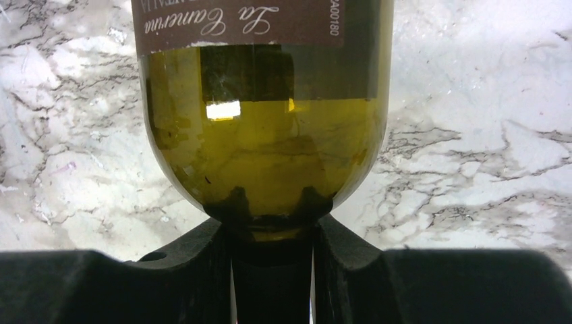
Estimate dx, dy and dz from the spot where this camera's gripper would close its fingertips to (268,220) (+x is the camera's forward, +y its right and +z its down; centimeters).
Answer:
(-6.1, 0.0, -0.2)

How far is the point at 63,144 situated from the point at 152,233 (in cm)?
8.8

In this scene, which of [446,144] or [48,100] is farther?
[48,100]

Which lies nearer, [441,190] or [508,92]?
[508,92]

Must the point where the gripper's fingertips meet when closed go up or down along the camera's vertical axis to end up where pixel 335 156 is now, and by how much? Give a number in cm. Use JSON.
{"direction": "up", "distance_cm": 2.1}

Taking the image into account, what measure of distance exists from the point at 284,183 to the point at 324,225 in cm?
2.9

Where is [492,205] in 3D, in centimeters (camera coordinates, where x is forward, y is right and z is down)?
(17.5, 12.4, 2.5)

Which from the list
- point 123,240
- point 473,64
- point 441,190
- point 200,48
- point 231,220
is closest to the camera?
point 200,48

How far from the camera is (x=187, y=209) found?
0.206 meters

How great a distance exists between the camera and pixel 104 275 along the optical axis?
0.039 m

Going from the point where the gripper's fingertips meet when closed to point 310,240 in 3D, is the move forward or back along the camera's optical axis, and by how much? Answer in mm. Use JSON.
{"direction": "back", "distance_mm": 43}

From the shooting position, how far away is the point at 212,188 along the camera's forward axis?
8.4 cm

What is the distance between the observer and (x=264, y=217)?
8.7cm

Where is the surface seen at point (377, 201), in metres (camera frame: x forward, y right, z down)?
(0.184, 0.057, 0.024)

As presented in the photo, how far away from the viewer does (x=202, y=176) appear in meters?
0.083

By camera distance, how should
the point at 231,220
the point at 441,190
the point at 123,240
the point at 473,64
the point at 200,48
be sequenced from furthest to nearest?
the point at 123,240
the point at 441,190
the point at 473,64
the point at 231,220
the point at 200,48

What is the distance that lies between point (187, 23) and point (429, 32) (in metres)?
0.131

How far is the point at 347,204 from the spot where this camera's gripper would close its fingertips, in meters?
0.059

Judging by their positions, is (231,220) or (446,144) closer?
(231,220)

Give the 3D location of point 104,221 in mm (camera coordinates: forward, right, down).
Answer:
(220, -139, 44)

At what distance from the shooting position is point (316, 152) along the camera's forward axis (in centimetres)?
8.0

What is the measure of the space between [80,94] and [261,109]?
17.6cm

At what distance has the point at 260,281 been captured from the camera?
0.337 feet

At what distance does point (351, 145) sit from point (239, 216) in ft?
0.129

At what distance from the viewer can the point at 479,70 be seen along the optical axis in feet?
0.503

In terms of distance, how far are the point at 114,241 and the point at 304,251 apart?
18.7 centimetres

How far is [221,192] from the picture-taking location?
0.084 meters
